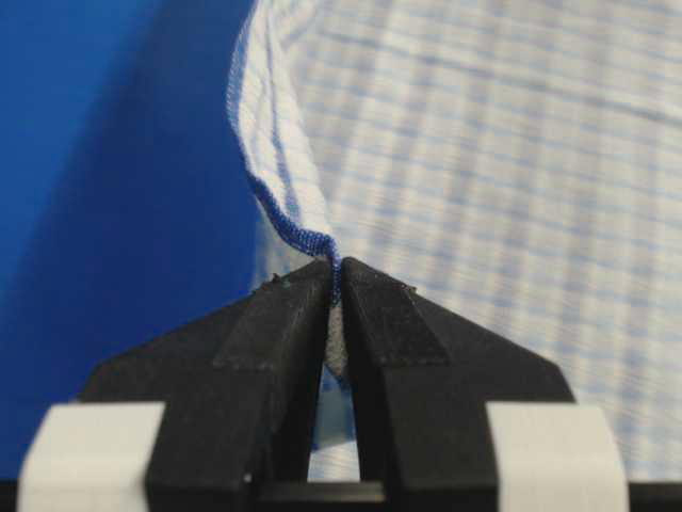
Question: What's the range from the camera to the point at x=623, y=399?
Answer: ~25.8 centimetres

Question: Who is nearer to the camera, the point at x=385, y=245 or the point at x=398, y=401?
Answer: The point at x=398, y=401

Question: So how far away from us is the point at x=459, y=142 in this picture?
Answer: ~29.5 centimetres

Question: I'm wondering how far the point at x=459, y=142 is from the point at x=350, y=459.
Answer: ~14.2 centimetres

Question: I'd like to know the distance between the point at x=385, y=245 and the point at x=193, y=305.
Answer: ~8.0 centimetres

